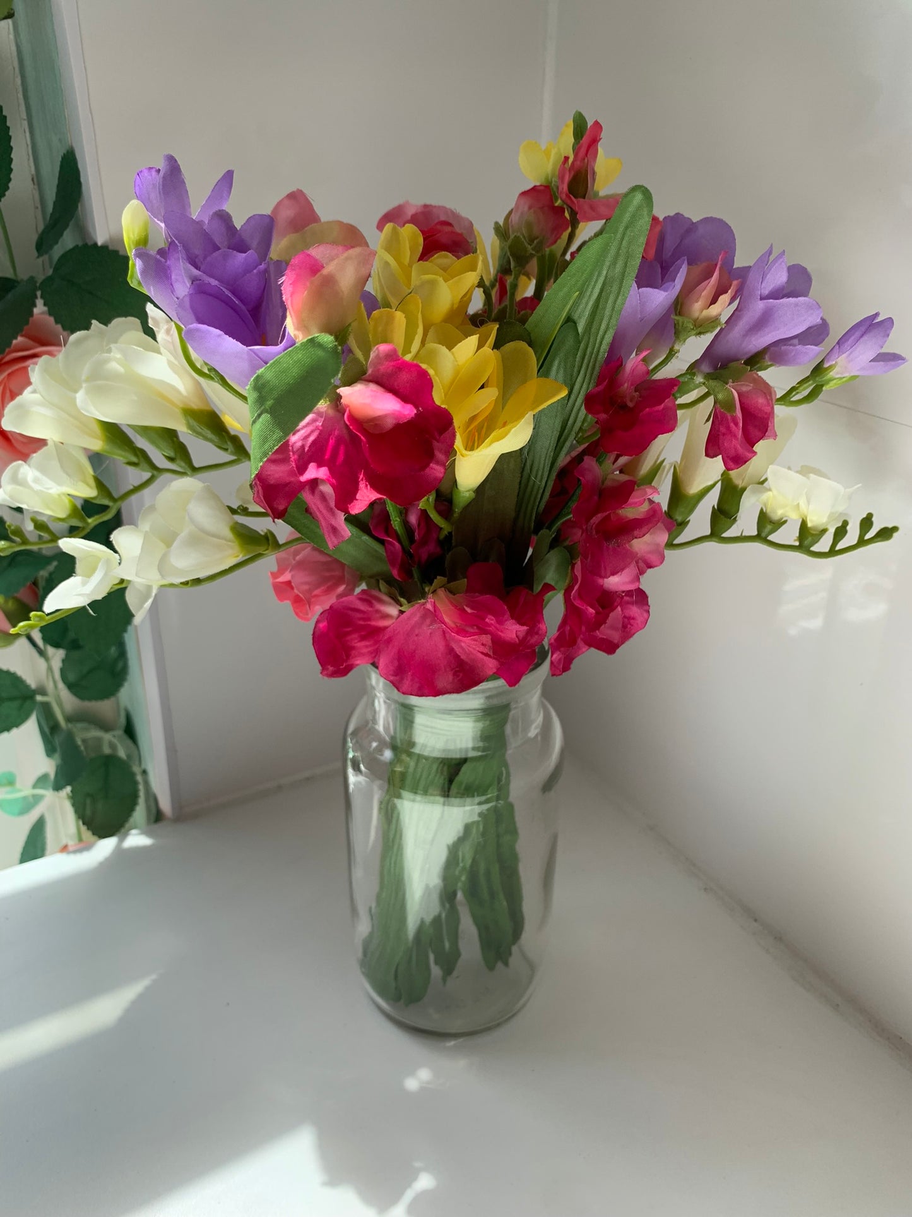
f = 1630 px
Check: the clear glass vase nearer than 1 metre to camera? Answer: Yes
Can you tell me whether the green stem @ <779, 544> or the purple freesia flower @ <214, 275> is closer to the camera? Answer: The purple freesia flower is nearer the lens.
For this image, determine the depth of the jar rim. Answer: 0.699 metres.
